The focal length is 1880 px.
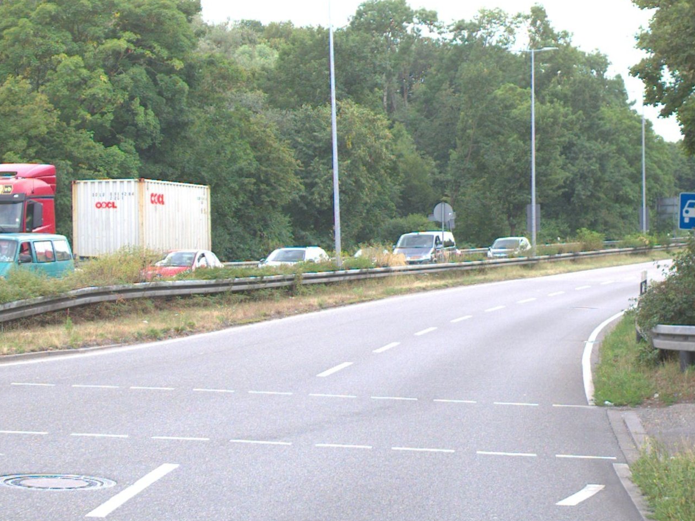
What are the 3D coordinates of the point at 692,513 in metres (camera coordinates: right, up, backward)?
(2.04, -1.48, -11.12)

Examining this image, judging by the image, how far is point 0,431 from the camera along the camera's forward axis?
645 inches

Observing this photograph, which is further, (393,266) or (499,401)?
(393,266)

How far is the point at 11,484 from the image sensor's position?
12761 millimetres

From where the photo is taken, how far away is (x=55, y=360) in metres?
25.8

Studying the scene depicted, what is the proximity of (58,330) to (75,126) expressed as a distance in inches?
1876

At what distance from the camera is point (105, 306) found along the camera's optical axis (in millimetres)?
36460

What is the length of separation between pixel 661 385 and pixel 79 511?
12287 millimetres

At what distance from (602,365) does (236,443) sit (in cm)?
1388

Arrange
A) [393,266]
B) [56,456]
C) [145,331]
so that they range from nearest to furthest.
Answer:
[56,456], [145,331], [393,266]

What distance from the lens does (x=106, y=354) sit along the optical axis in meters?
27.5

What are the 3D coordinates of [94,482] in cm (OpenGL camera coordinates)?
(-175, -153, -1294)

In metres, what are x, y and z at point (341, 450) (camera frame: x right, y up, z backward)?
(-0.05, -1.59, -15.77)

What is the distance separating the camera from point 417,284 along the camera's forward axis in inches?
2327

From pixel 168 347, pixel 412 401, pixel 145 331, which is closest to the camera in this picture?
pixel 412 401

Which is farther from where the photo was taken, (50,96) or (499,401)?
(50,96)

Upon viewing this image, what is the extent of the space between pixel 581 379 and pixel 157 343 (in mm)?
7774

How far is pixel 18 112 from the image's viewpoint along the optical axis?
76.5m

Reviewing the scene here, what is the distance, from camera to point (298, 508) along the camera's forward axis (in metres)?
11.9

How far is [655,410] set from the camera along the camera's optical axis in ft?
69.6

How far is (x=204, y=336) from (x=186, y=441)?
1693cm

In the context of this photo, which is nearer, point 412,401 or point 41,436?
point 41,436

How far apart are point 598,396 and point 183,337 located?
11001 mm
